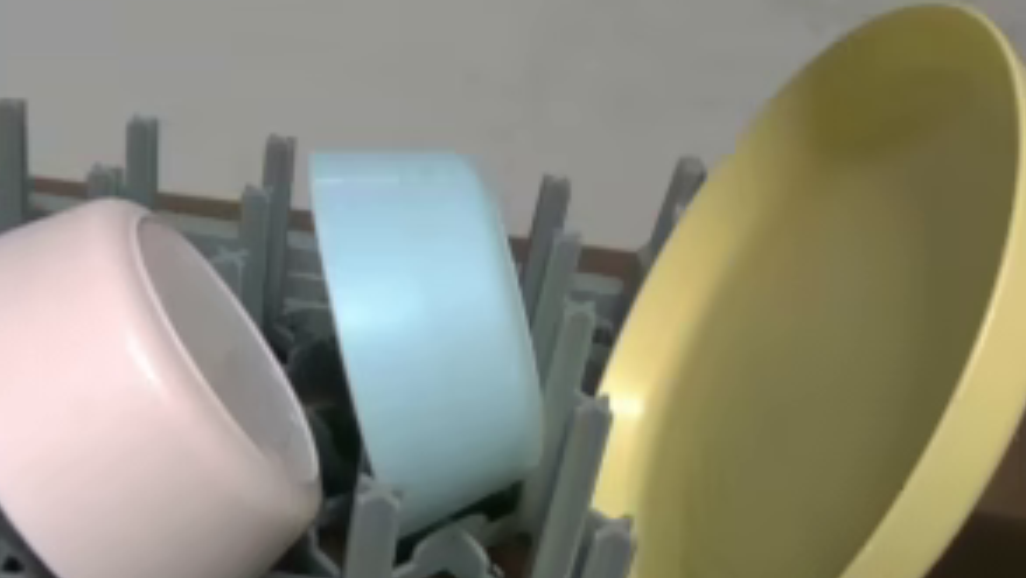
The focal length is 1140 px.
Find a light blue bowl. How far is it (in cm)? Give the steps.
Position in the image: (418, 264)
Edges: (392, 156), (471, 501)
Size in pixels = sqrt((471 - 392)^2 + (501 - 156)^2) = 354 px
True size: about 9.5 cm
Depth = focal length * true size / size in pixels = 1140 * 9.5 / 354 = 30.6 cm
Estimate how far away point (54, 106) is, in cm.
59.5
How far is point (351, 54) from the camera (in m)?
0.58
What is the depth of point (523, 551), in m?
0.39
